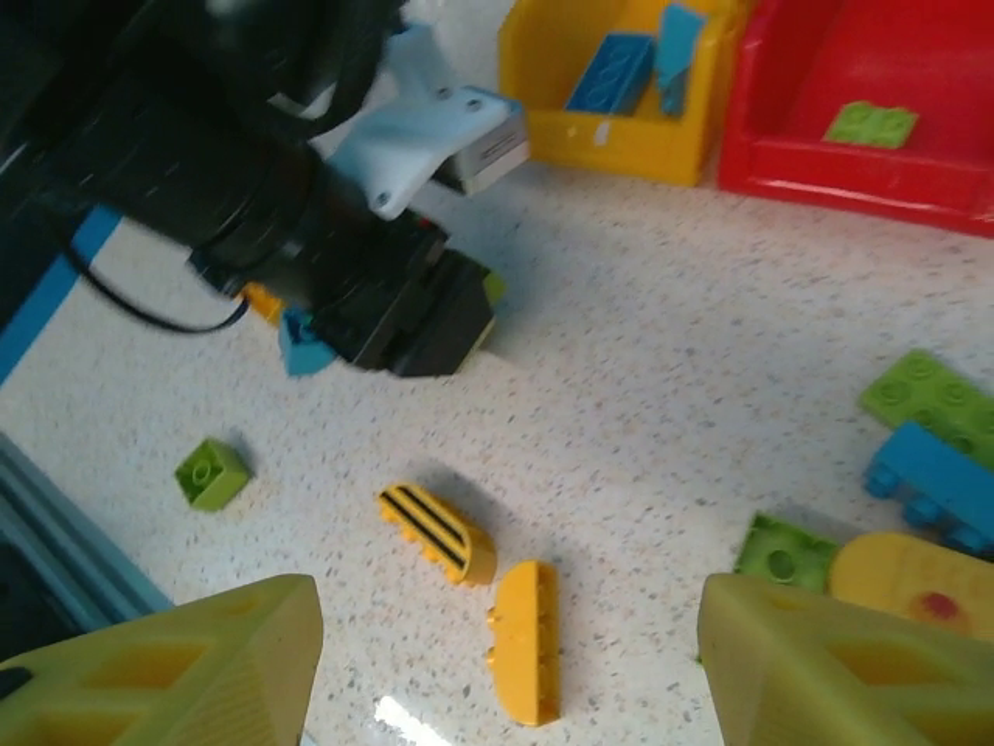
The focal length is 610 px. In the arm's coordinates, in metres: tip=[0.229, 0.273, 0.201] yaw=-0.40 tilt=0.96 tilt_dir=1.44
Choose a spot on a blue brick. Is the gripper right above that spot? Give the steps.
Blue brick: pixel (612, 84)
Going straight down, the gripper lands at: (671, 649)
Offset right in the image ≈ 0.008 m, ignoring height (the point only appears left of the landing spot because of the viewpoint)
Offset up in the image ≈ 0.301 m
Image right, in the arm's axes = (cos(yaw), sin(yaw)) = (cos(-0.40), sin(-0.40)) = (0.921, -0.389)
Image up, in the arm's axes = (-sin(yaw), cos(yaw)) = (0.389, 0.921)
Move = offset right × image right + offset up × image up = 0.008 × (0.921, -0.389) + 0.301 × (0.389, 0.921) = (0.124, 0.274) m
New position = tip + move = (0.229, 0.273) + (0.124, 0.274) = (0.353, 0.547) m
Distance to move = √(0.124² + 0.274²) = 0.301 m
Lined up (within 0.02 m)? 0.301 ≥ 0.02, so no
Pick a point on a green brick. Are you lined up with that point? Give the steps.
Green brick: pixel (212, 474)
Going straight down, the gripper lands at: (671, 649)
Offset right in the image ≈ -0.252 m
Offset up in the image ≈ 0.099 m
Image right, in the arm's axes = (cos(yaw), sin(yaw)) = (cos(-0.40), sin(-0.40)) = (0.921, -0.389)
Image up, in the arm's axes = (-sin(yaw), cos(yaw)) = (0.389, 0.921)
Move = offset right × image right + offset up × image up = -0.252 × (0.921, -0.389) + 0.099 × (0.389, 0.921) = (-0.194, 0.189) m
New position = tip + move = (0.229, 0.273) + (-0.194, 0.189) = (0.035, 0.462) m
Distance to move = √((-0.194)² + 0.189²) = 0.271 m
Lined up (within 0.02 m)? 0.271 ≥ 0.02, so no
